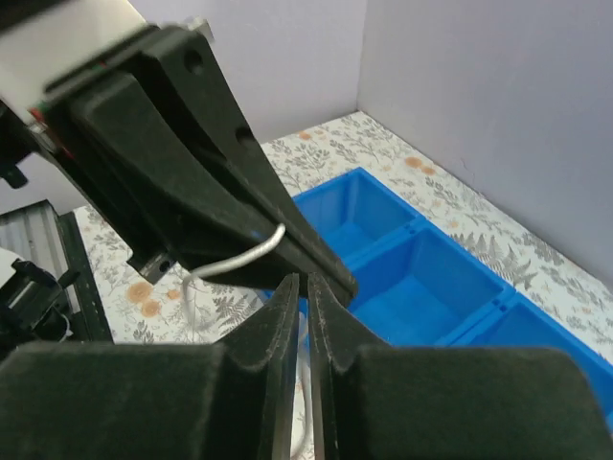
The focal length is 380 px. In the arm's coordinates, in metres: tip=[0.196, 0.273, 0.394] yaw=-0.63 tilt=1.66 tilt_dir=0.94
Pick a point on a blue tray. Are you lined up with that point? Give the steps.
Blue tray: pixel (518, 323)
Going straight down, the gripper lands at: (303, 293)
Error right in the image: about 0.269 m
Error up in the image: about 0.161 m, ignoring height (the point only appears below the landing spot because of the viewpoint)
Image right, in the arm's axes = (cos(yaw), sin(yaw)) = (cos(-0.63), sin(-0.63)) = (0.808, -0.589)
Image up, in the arm's axes = (-sin(yaw), cos(yaw)) = (0.589, 0.808)
Move = error right * image right + error up * image up = 0.269 * (0.808, -0.589) + 0.161 * (0.589, 0.808) = (0.312, -0.028) m
New position = tip + move = (0.196, 0.273) + (0.312, -0.028) = (0.508, 0.245) m
Length of the move = sqrt(0.312^2 + (-0.028)^2) = 0.313 m
Lined up (within 0.02 m)? 0.313 >= 0.02, so no
